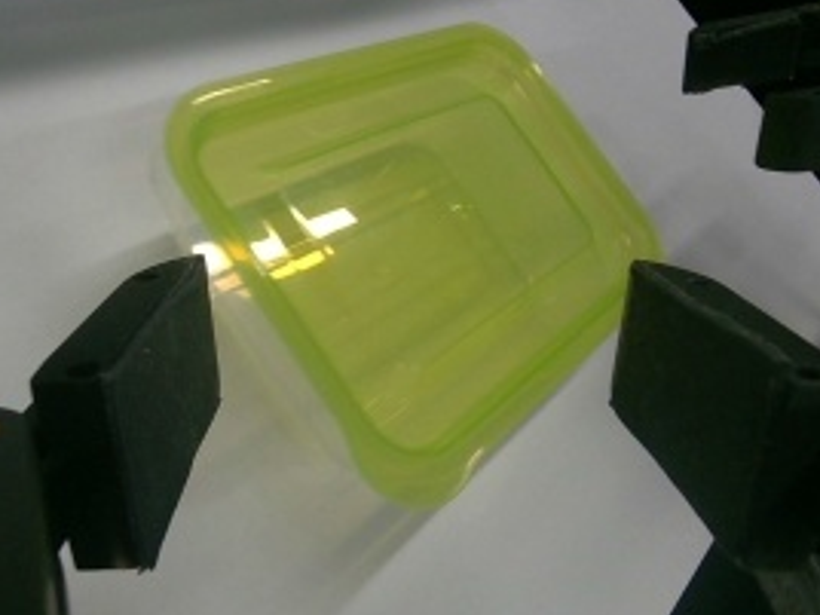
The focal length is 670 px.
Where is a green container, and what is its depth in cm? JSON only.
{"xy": [429, 227], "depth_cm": 24.7}
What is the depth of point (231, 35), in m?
0.239
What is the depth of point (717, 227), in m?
0.361
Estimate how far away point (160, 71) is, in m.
0.217
